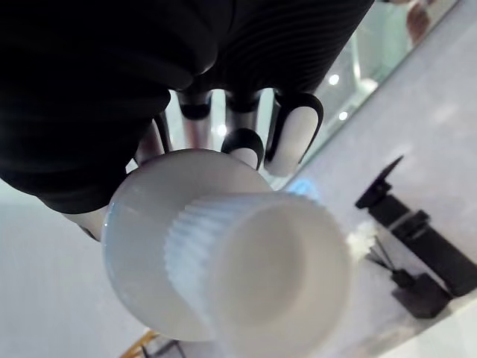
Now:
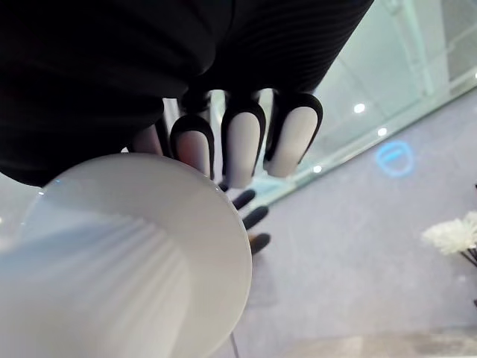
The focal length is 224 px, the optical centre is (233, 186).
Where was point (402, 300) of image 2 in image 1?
[346, 312]
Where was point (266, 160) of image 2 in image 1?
on the gripper
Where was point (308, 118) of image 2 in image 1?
on the gripper
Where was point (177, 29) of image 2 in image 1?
on the gripper
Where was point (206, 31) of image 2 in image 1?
on the gripper
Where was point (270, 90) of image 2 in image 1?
on the gripper
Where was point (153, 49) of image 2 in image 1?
on the gripper
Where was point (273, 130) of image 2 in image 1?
on the gripper
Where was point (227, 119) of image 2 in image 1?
on the gripper
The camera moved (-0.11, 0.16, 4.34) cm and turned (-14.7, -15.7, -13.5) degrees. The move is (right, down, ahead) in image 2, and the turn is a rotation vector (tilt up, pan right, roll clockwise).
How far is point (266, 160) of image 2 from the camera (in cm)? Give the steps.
Match in image 1: it moves with the camera, so can't triangulate
Depth ≈ 10.8 cm
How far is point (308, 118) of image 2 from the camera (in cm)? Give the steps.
Match in image 1: it moves with the camera, so can't triangulate
Depth ≈ 8.6 cm
